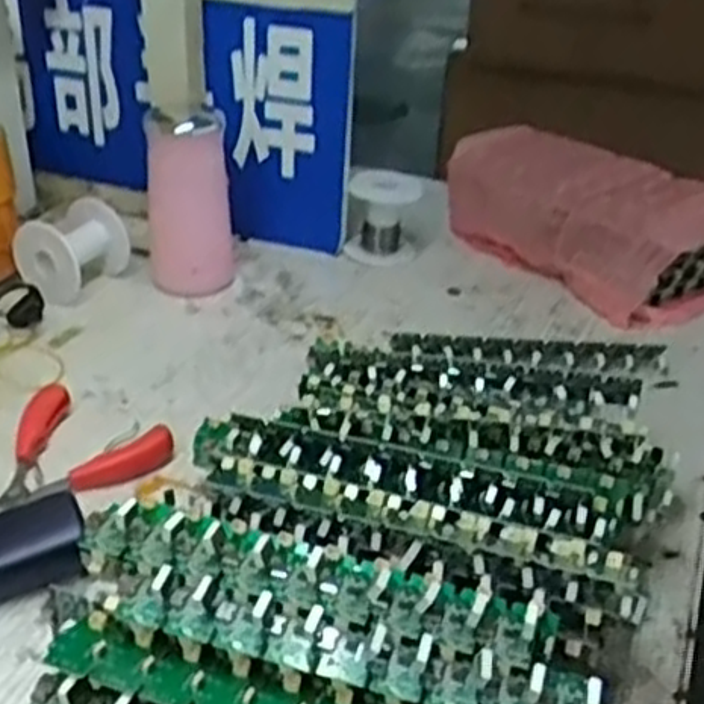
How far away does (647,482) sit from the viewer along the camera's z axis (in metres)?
0.524

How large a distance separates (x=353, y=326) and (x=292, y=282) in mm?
86

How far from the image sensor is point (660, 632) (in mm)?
497

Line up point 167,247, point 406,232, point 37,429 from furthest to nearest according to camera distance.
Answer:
point 406,232 → point 167,247 → point 37,429

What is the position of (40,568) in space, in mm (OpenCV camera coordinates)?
(-156, 108, 497)

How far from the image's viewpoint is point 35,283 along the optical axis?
2.442ft

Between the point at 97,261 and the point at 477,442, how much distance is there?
38.6 cm

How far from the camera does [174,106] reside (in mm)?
782

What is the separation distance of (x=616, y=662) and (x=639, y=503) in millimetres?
81

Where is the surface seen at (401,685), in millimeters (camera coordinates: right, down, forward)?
(19, 128, 380)

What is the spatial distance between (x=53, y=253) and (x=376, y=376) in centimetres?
28.4

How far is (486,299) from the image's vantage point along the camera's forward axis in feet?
2.554

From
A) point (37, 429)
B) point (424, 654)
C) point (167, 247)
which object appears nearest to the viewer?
point (424, 654)

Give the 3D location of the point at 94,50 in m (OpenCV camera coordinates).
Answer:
(-0.211, -0.247, 0.826)

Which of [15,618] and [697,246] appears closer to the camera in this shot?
[15,618]

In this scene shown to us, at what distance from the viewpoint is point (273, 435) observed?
0.529 metres

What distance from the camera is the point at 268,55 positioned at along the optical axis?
30.41 inches

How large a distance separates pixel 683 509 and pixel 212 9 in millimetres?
500

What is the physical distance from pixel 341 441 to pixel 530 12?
1.075 meters

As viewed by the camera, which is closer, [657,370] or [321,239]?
[657,370]

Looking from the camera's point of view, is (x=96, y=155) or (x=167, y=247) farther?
(x=96, y=155)

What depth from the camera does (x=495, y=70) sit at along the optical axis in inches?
60.69

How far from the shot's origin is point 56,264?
0.731 meters
